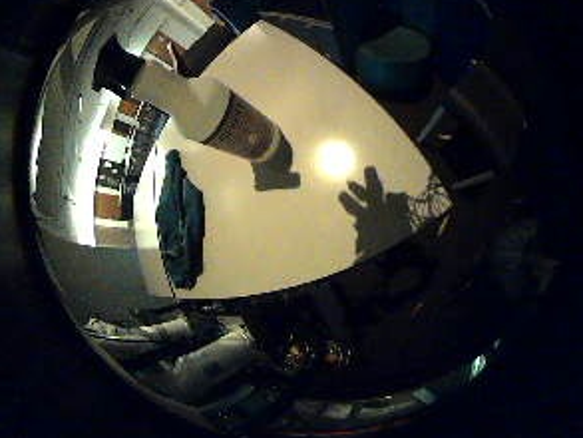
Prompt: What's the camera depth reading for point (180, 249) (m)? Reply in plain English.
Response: About 0.348 m from the camera.

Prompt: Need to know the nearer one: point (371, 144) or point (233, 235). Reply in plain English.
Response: Point (371, 144), I think.

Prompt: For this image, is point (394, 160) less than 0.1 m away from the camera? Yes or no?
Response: no

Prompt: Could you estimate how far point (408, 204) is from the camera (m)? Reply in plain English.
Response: Estimated at 0.150 m.

